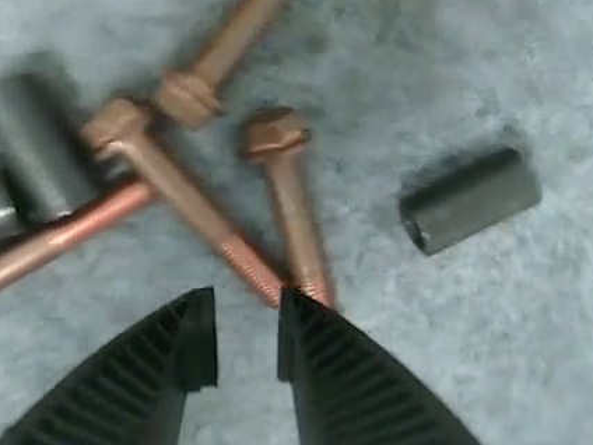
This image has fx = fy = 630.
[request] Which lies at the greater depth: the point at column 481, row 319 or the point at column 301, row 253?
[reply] point at column 481, row 319
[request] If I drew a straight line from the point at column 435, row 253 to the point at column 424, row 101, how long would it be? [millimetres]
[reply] 43
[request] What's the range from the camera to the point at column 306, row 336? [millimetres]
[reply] 124
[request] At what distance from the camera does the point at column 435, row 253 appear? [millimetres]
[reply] 176
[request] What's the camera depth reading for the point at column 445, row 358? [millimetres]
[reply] 203
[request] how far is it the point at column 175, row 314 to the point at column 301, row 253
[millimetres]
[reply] 61
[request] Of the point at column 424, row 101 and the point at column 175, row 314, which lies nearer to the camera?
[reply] point at column 175, row 314
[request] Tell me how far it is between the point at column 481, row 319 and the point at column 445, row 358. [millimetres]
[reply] 17
